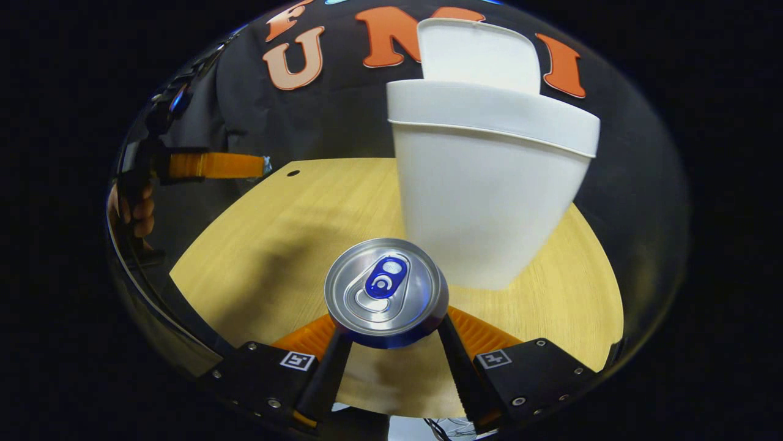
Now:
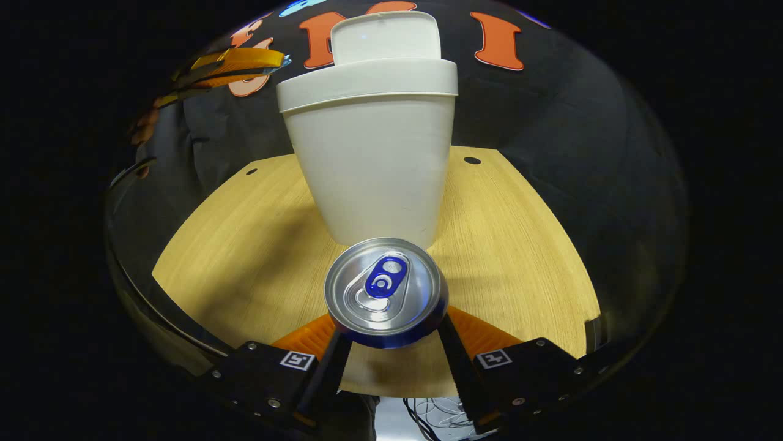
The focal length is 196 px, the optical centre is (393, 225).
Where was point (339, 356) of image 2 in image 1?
on the gripper
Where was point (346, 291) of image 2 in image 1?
on the gripper
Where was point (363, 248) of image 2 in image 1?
on the gripper
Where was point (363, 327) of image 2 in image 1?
on the gripper
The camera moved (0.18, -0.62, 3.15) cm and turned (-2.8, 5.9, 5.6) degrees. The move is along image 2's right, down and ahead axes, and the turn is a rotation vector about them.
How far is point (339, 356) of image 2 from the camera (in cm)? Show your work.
In image 1: it moves with the camera, so can't triangulate
Depth ≈ 8.4 cm
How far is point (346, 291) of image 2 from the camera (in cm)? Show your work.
In image 1: it moves with the camera, so can't triangulate
Depth ≈ 9.9 cm
